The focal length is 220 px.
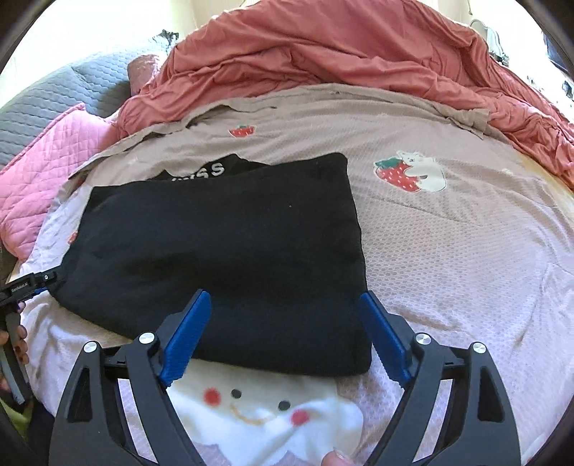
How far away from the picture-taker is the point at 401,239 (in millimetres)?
181

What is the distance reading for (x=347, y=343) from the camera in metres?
0.121

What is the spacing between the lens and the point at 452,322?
0.119 metres

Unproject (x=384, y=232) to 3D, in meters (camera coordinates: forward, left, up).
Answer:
(0.190, -0.092, 0.003)

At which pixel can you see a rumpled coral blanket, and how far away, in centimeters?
(322, 53), 40.1 centimeters

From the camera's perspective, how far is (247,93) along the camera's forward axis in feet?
1.660

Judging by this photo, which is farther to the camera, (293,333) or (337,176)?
(337,176)

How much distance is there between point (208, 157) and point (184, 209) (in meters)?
0.161

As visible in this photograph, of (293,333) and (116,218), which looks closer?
(293,333)

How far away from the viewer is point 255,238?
0.183m

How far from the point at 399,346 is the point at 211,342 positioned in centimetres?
11.9

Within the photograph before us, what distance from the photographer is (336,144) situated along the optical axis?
0.304 meters

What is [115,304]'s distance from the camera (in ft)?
0.508

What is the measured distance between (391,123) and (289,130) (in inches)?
7.62

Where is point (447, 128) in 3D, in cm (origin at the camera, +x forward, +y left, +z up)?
(32.1, -33.3, 22.2)

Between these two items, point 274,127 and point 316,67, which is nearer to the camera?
point 274,127

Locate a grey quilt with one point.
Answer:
(54, 97)

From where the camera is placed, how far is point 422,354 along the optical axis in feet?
0.198

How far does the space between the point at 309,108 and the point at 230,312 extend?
410mm
